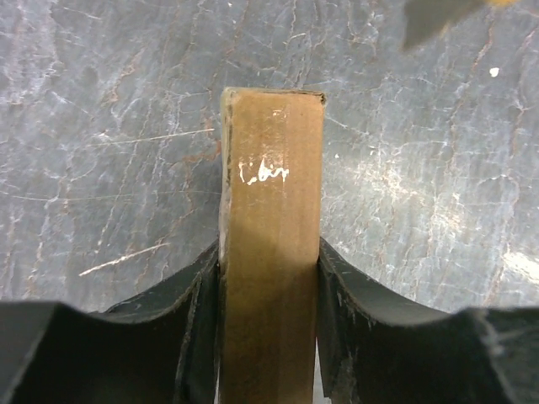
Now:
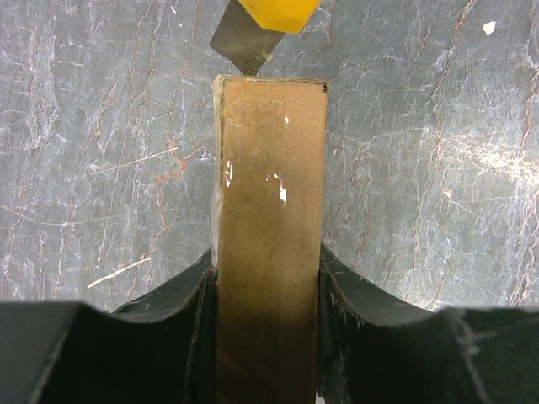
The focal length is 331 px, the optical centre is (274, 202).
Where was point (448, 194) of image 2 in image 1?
[457, 197]
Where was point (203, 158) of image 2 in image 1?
hidden
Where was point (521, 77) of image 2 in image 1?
[512, 113]
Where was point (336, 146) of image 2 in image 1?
[373, 148]
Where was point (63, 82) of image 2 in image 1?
[69, 33]
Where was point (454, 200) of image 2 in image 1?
[460, 202]
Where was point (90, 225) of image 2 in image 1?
[91, 204]
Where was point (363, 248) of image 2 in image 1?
[388, 239]
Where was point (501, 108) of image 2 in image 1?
[497, 135]
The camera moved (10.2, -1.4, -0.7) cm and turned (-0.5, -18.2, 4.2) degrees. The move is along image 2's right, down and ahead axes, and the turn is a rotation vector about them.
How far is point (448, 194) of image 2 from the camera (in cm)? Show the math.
Same point in image 1: (457, 197)
Lens distortion: small
Without the rotation = (457, 197) rotated by (0.5, 18.2, -4.2) degrees = (629, 170)
Shift in x = 629 - 448 = 181 px
Pixels from centre = 629 - 274 = 355 px
Depth = (focal length · move right - pixels from centre · move ahead) / shift = (331 · 10.2 - 355 · (-0.7)) / 181 = (3376.2 - (-248.5)) / 181 = 3624.7 / 181 = 20.0 cm
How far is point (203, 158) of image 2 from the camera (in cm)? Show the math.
Same point in image 1: hidden, so can't triangulate
Depth ≈ 24.3 cm
